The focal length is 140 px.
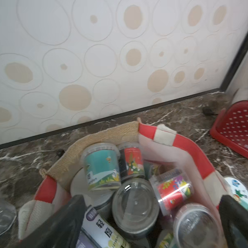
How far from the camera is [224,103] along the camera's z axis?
2.012 ft

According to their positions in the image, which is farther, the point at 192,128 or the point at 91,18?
the point at 192,128

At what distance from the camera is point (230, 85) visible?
0.690 meters

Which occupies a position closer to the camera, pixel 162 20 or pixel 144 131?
pixel 144 131

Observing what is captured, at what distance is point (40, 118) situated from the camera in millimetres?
568

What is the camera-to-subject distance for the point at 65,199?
255 millimetres

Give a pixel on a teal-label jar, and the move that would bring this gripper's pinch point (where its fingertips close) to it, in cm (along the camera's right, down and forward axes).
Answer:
(101, 168), offset (-5.3, 1.6, 14.2)

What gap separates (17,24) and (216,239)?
1.854 ft

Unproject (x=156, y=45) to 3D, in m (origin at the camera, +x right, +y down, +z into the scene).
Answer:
(0.120, -0.265, 0.486)

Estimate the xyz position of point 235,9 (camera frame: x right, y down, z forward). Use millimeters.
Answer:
(418, -409, 449)

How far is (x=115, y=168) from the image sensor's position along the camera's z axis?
0.798ft

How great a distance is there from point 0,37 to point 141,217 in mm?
485

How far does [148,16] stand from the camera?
0.419 m

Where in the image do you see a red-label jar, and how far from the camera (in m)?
(132,160), 0.280 m

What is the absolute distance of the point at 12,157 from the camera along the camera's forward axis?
20.90 inches

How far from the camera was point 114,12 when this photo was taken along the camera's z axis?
1.304 ft

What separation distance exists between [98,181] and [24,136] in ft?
1.621

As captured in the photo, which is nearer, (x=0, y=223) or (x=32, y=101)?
(x=0, y=223)

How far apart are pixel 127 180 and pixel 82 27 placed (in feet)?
1.289
